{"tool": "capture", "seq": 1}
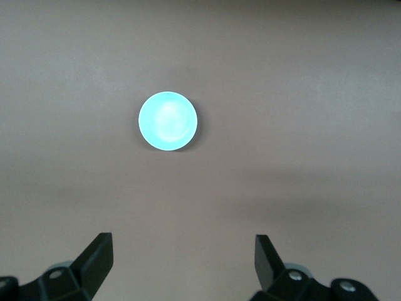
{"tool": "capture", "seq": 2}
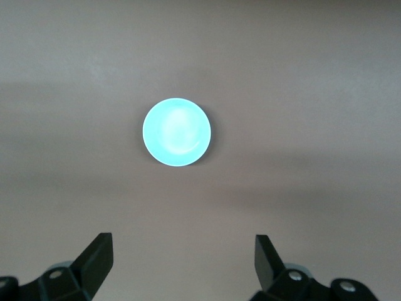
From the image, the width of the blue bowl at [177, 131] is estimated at 123mm.
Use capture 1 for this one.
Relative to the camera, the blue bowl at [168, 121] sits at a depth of 531mm.
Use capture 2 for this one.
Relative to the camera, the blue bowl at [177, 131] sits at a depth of 461mm.
